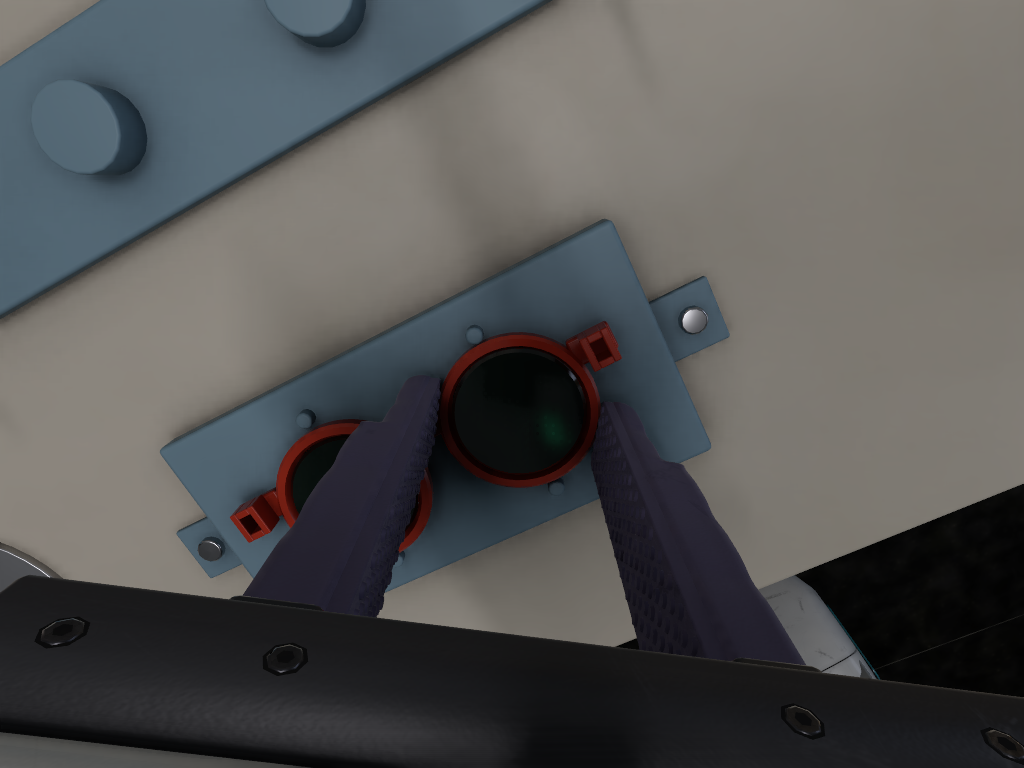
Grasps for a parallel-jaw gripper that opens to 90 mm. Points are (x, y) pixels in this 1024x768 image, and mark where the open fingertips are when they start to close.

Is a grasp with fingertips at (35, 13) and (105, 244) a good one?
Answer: Yes

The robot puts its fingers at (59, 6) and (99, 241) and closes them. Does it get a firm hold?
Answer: Yes

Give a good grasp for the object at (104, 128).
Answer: [[98, 44], [102, 208]]

